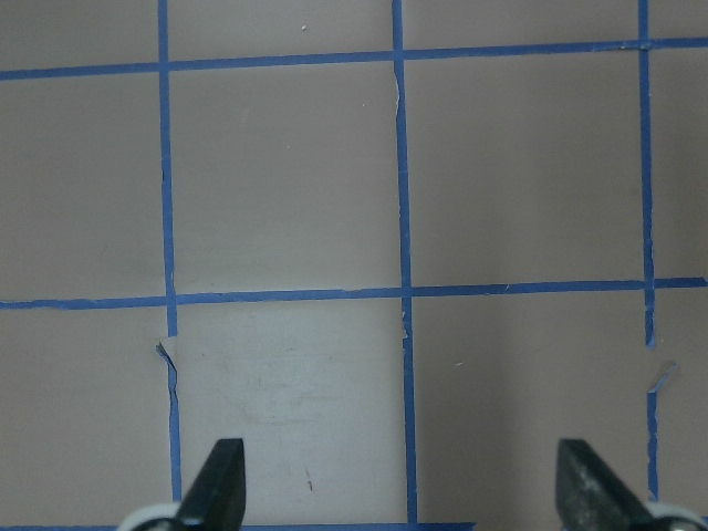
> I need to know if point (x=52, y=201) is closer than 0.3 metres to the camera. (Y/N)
N
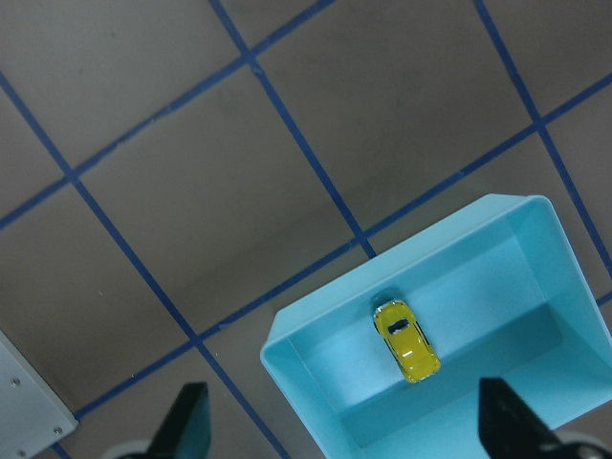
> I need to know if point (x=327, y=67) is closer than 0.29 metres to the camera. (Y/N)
N
